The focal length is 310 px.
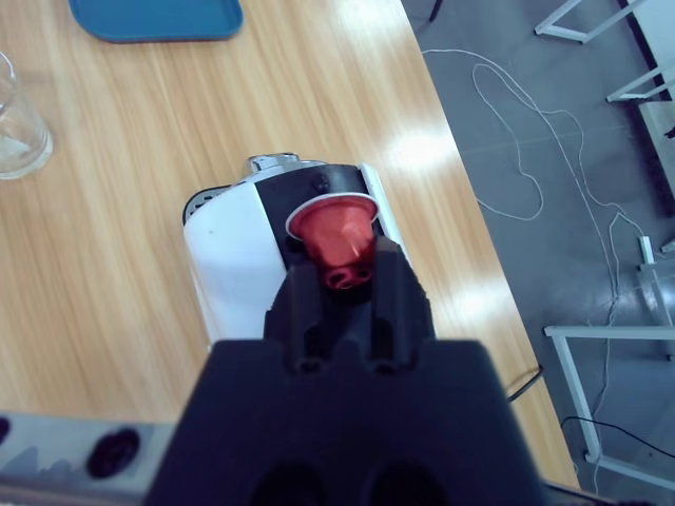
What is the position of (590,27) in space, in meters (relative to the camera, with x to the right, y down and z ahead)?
(2.114, -2.080, 2.609)

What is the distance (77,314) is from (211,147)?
19.8cm

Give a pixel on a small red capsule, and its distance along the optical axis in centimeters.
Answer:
(331, 234), 10.5 centimeters

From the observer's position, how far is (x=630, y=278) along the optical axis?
7.016 ft

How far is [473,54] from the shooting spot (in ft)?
5.99

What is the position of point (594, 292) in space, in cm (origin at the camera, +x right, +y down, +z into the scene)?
(153.3, 15.5, 192.1)

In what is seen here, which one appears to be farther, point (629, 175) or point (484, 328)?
point (629, 175)

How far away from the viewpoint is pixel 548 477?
44.5cm

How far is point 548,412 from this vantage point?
47.0cm

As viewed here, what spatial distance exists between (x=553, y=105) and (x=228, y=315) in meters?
2.69

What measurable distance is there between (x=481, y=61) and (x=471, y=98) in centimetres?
31.5

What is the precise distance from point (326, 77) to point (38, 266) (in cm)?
37.0

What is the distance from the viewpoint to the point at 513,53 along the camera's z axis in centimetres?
201.4

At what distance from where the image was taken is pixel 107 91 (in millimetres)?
295

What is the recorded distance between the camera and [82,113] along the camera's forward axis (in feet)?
0.93

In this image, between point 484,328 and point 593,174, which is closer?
point 484,328

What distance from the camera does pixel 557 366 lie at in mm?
1654

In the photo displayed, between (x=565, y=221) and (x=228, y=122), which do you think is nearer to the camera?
(x=228, y=122)
